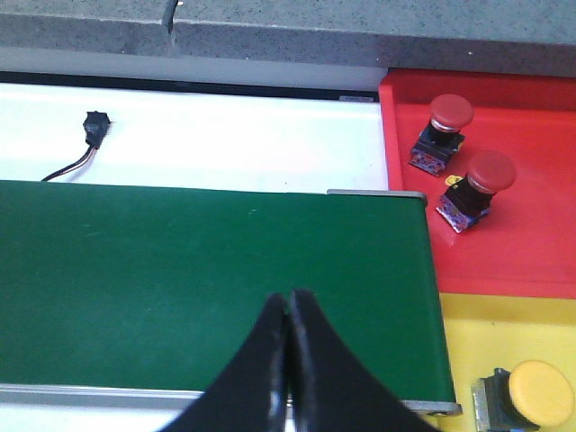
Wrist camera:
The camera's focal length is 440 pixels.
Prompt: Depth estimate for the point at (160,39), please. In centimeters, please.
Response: 42.6 cm

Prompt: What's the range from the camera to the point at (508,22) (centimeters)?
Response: 42.8 cm

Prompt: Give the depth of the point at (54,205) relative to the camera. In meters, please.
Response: 0.332 m

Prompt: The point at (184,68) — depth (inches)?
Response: 18.8 in

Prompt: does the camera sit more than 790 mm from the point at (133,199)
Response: No

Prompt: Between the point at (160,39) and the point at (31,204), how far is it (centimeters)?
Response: 19.6 cm

